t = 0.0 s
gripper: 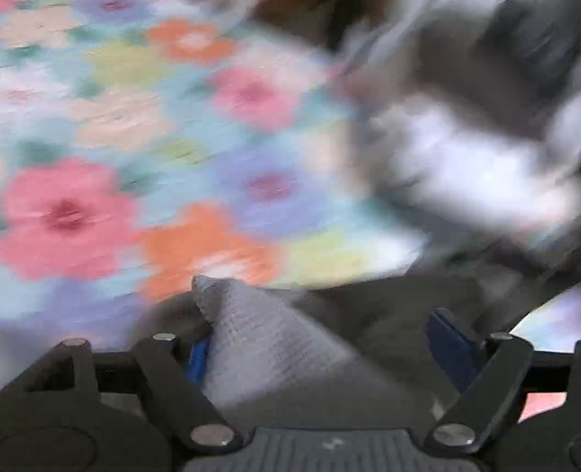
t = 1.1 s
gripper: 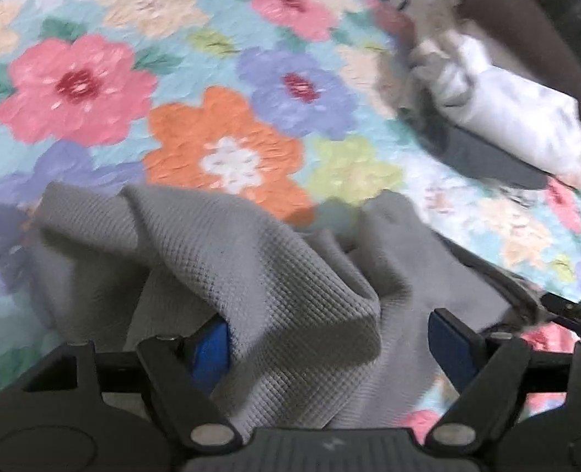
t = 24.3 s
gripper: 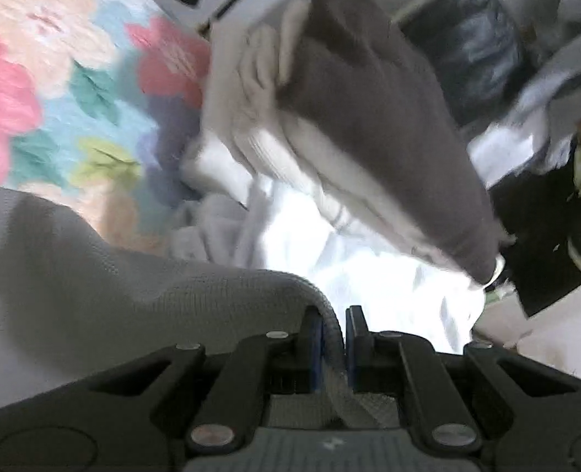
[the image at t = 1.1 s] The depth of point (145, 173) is 32.2 cm.
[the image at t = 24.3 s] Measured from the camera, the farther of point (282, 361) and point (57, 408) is point (282, 361).
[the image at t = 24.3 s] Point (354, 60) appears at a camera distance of 34.9 cm.
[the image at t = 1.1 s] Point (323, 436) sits 6.3 cm from the camera.
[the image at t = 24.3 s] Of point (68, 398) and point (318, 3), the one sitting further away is point (318, 3).
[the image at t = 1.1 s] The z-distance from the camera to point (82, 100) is 33.1 cm.
